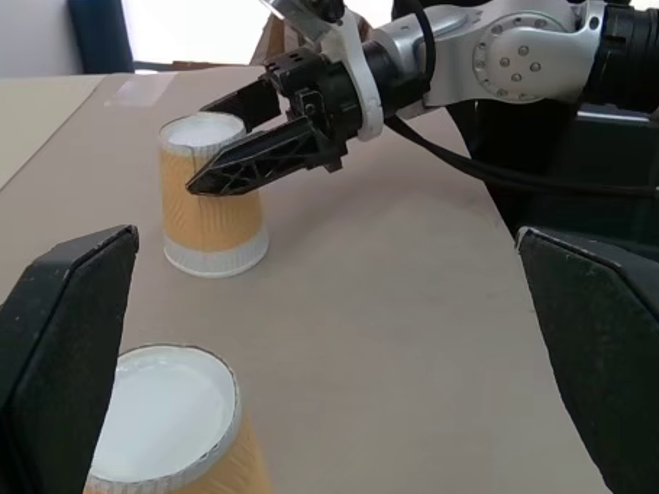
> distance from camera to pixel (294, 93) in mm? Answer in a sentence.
Pixel (294, 93) sits 330mm from the camera.
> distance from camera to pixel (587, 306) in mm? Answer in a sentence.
Pixel (587, 306) sits 85mm from the camera.
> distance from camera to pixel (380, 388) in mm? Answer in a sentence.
Pixel (380, 388) sits 279mm from the camera.
